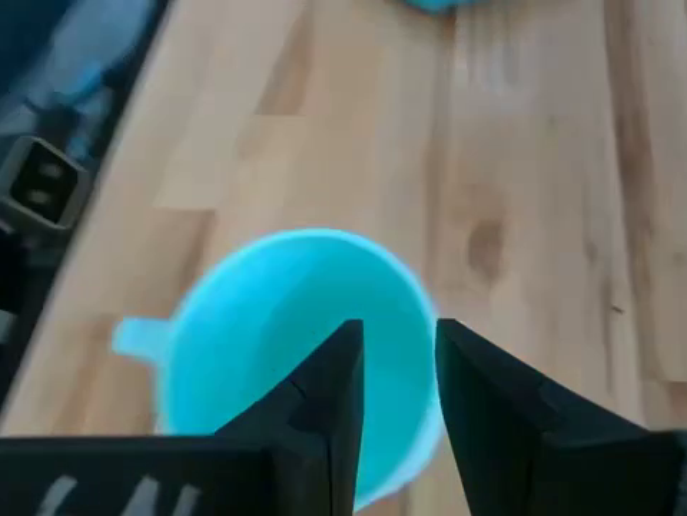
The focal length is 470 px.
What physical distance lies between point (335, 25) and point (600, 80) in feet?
0.584

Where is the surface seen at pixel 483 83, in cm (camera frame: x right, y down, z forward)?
(8.4, -10.4, 27.5)

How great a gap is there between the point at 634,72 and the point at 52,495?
0.311m

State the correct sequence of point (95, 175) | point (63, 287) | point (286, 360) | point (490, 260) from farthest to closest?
point (95, 175) > point (63, 287) > point (490, 260) > point (286, 360)

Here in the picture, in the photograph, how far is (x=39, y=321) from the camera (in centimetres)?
27.9

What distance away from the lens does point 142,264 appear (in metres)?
0.278

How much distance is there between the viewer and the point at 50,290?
286 mm

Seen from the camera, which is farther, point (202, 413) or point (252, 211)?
point (252, 211)

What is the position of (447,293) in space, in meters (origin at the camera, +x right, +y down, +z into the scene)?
(0.051, 0.017, 0.228)

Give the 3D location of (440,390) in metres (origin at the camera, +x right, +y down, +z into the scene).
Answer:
(0.021, 0.028, 0.098)

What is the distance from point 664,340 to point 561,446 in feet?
0.598

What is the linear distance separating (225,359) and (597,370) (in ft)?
0.512

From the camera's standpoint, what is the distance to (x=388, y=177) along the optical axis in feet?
0.863

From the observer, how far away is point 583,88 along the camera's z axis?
0.843 feet

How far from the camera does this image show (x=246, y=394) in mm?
167

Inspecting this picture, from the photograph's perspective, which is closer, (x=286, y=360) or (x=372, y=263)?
(x=372, y=263)

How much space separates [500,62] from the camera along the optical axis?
0.913ft

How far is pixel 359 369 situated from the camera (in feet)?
0.272

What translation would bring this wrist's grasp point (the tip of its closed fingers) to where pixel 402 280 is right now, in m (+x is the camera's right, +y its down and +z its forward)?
(0.004, -0.012, 0.034)

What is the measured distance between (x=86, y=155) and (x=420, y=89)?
0.228 meters

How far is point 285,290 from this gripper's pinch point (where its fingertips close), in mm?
67

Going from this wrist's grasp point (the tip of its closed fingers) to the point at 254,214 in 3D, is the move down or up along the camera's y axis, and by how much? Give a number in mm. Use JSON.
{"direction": "up", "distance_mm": 44}

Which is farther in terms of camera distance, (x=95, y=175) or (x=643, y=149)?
(x=95, y=175)

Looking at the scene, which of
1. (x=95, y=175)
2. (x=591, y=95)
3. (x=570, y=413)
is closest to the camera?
(x=570, y=413)

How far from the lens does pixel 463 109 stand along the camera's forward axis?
27.0 cm

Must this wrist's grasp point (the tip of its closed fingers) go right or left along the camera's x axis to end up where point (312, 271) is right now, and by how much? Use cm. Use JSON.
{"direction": "left", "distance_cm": 2.5}

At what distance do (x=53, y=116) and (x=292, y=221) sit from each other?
17.3 centimetres
